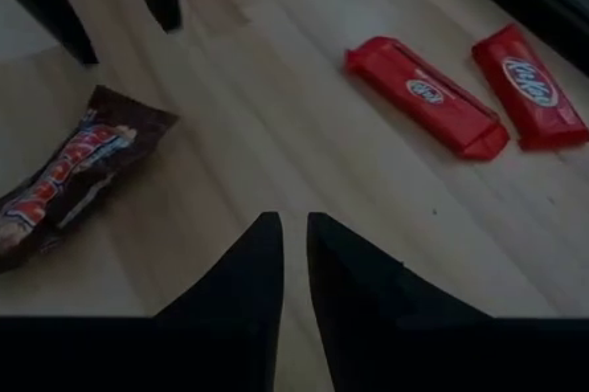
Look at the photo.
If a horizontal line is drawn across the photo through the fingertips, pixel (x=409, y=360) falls below it.
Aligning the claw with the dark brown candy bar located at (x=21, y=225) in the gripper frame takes 9.5 cm to the left and 2.2 cm down.
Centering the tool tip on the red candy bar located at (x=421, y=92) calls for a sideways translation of 7.4 cm to the right.
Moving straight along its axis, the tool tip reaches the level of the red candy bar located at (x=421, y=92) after 12.4 cm.
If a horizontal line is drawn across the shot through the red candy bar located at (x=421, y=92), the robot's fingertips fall below it.
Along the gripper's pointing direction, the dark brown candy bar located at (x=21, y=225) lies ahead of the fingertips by 3.9 cm.
